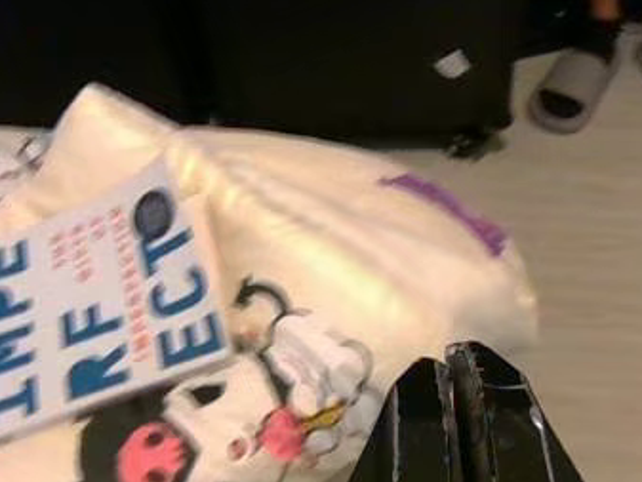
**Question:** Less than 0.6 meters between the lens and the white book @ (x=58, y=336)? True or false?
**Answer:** true

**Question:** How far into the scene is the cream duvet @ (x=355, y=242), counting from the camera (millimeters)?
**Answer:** 500

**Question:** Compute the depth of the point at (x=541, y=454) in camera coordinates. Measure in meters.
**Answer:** 0.078

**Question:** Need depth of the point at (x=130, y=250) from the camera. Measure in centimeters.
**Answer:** 49.2

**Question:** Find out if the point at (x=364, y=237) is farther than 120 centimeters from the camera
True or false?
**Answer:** false

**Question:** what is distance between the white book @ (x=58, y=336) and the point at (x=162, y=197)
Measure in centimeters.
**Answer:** 10.3

